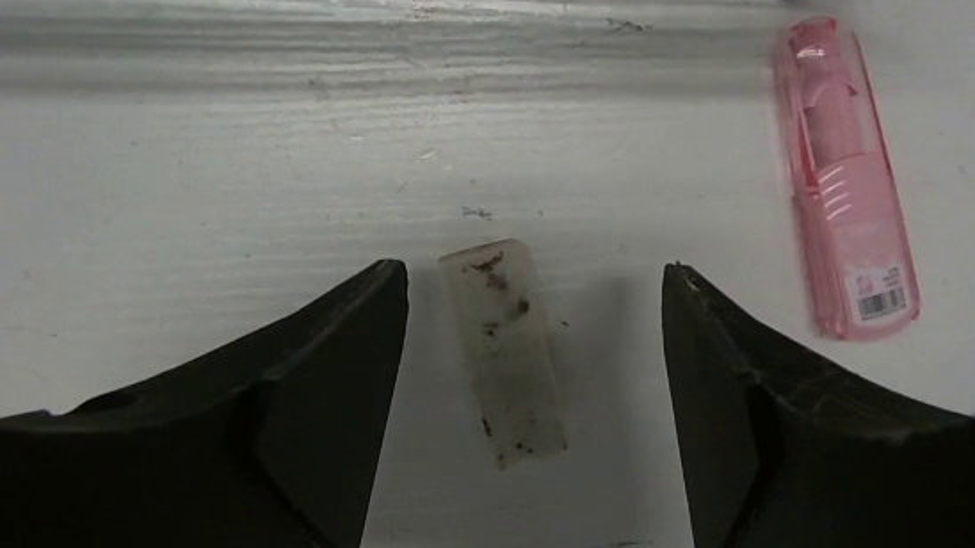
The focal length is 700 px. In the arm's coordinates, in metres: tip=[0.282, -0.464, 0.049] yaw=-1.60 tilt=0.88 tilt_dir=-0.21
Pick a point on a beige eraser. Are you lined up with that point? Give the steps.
Beige eraser: pixel (506, 347)
Where the gripper would land if it went straight down: (514, 263)
Gap right in the image ~ -0.002 m
Gap up in the image ~ -0.021 m
Image right, in the arm's axes = (cos(yaw), sin(yaw)) = (cos(-1.60), sin(-1.60)) = (-0.029, -1.000)
Image up, in the arm's axes = (-sin(yaw), cos(yaw)) = (1.000, -0.029)
Move = gap right * image right + gap up * image up = -0.002 * (-0.029, -1.000) + (-0.021) * (1.000, -0.029) = (-0.021, 0.003) m
Goal = tip + move = (0.282, -0.464) + (-0.021, 0.003) = (0.261, -0.461) m
Length of the move = sqrt((-0.021)**2 + 0.003**2) = 0.021 m
Lined up (within 0.02 m)? 0.021 >= 0.02, so no
